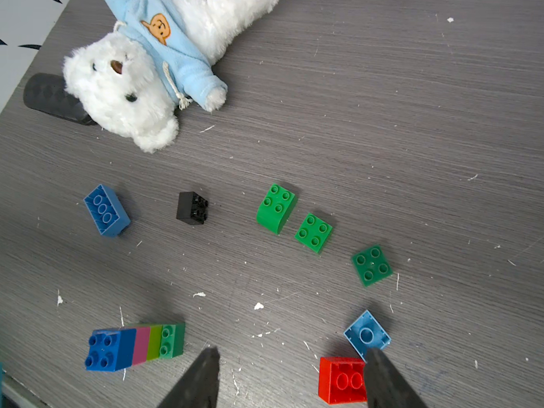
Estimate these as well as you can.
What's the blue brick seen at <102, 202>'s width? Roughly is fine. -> I'd estimate 4cm.
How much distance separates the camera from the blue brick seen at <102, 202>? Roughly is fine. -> Its depth is about 35cm.
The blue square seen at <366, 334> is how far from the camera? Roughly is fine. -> Its depth is about 25cm.
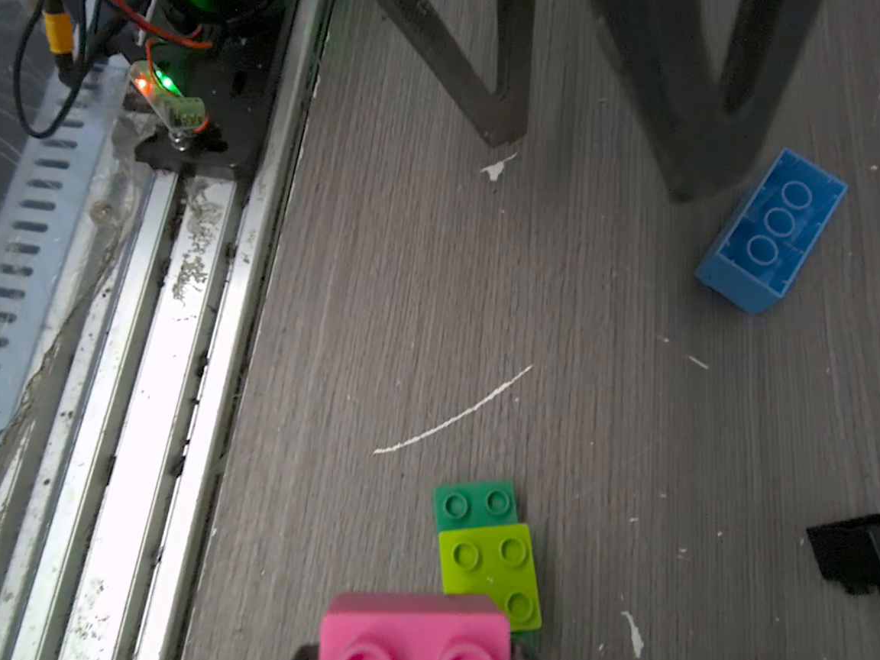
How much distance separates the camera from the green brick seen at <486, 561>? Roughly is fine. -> Its depth is about 18cm.
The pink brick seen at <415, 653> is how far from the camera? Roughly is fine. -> Its depth is about 8cm.
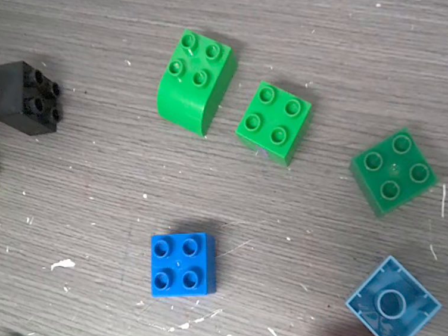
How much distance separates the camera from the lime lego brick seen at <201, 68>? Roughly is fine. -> Its depth is about 23cm.
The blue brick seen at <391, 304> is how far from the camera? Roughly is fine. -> Its depth is about 19cm.
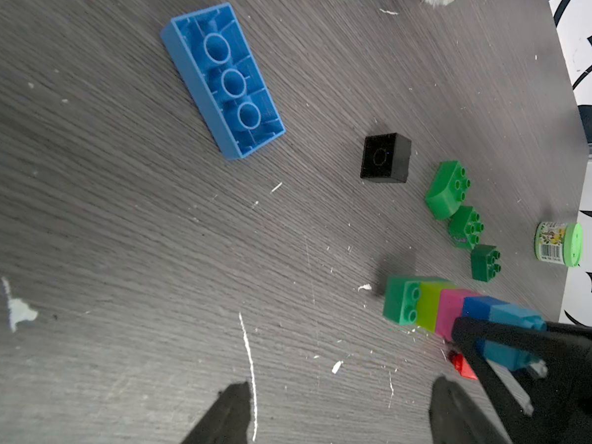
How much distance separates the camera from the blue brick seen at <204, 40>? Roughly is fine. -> Its depth is about 16cm.
